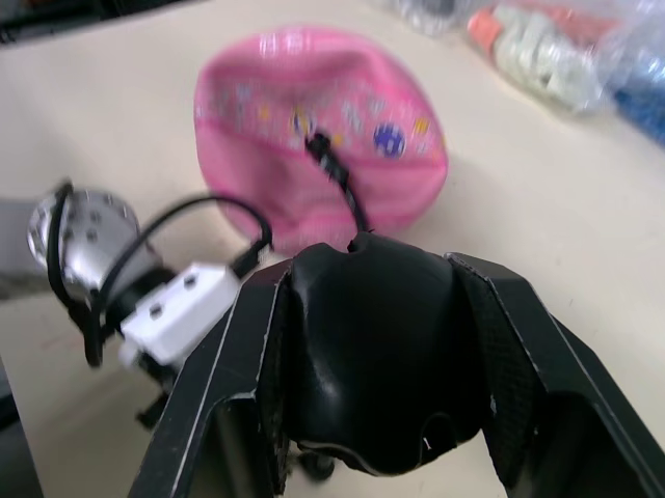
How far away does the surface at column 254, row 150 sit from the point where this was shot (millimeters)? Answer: Approximately 297 millimeters.
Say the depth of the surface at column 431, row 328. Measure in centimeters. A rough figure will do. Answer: That's 7 centimeters.
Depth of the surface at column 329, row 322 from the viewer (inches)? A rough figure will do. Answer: I'd say 3 inches.
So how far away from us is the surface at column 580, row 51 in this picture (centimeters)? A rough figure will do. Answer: I'd estimate 46 centimeters.
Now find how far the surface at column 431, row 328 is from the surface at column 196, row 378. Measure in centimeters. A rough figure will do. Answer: Roughly 4 centimeters in a straight line.
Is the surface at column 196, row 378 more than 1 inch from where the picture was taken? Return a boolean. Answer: true
